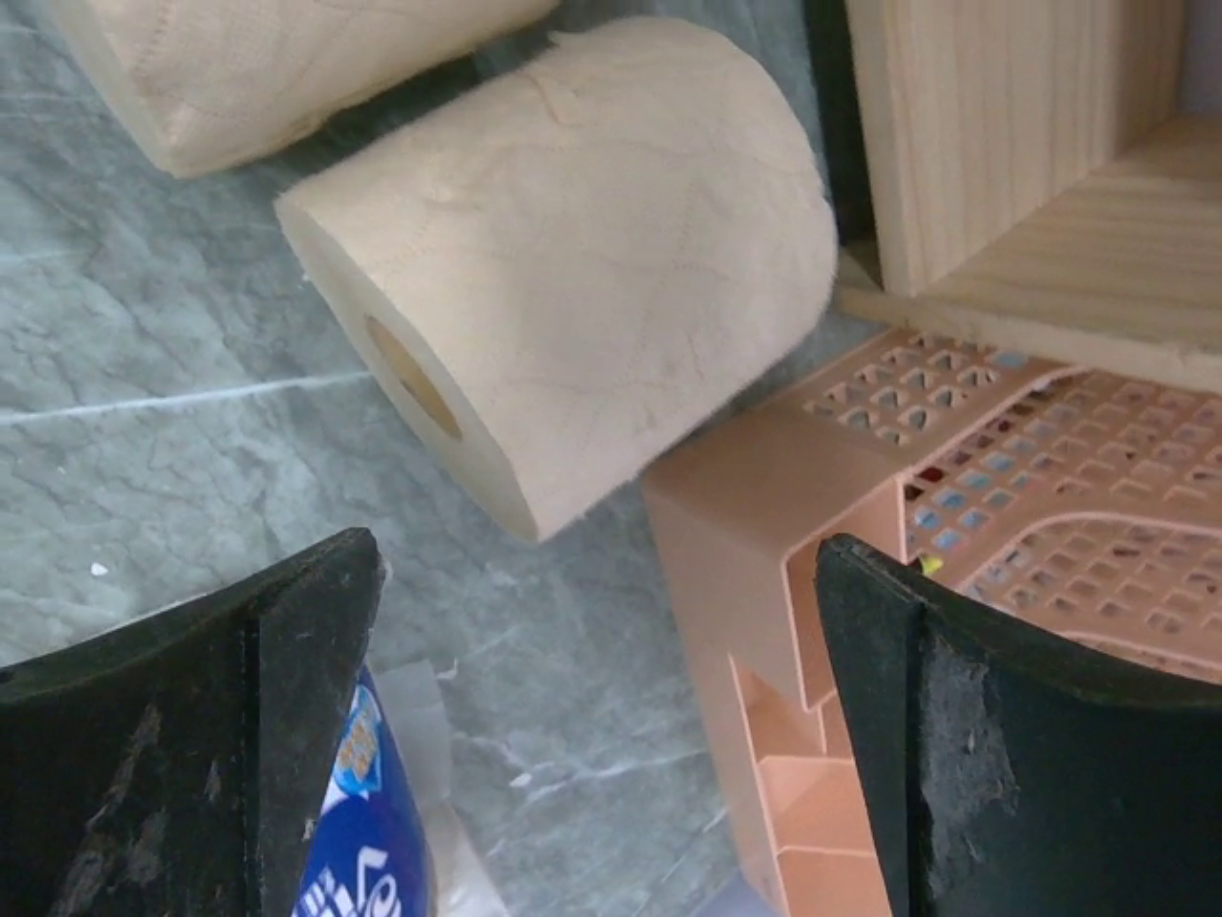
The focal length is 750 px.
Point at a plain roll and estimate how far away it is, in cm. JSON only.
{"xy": [575, 256], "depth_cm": 16.4}
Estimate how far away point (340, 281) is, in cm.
18.1
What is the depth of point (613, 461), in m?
0.188
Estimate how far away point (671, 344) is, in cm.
18.0
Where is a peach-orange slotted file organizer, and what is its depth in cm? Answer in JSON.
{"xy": [1058, 486], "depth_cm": 37.9}
